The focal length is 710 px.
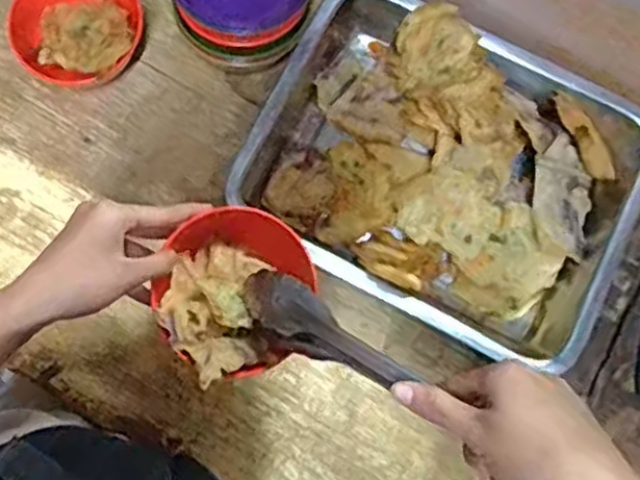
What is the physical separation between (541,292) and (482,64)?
191 mm

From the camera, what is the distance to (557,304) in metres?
0.62

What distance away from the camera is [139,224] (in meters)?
0.45

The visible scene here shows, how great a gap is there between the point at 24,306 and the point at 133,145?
0.761 ft

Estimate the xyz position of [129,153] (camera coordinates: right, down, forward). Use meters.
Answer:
(-0.166, -0.075, 0.596)

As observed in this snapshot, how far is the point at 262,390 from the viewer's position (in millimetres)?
577

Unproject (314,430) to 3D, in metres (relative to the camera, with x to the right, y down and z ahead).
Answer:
(-0.007, 0.149, 0.583)

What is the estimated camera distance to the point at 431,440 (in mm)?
591

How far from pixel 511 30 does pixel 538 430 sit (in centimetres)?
36.9

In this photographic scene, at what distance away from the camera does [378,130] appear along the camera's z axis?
597 millimetres

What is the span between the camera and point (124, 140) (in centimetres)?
59.8

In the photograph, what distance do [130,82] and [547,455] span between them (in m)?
0.45

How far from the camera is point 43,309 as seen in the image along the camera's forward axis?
405 mm

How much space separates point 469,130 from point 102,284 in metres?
0.31

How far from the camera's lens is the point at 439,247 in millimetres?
597

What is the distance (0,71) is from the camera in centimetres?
58.9

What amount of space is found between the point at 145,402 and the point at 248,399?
82mm

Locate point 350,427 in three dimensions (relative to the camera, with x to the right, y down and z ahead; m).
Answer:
(0.021, 0.147, 0.587)
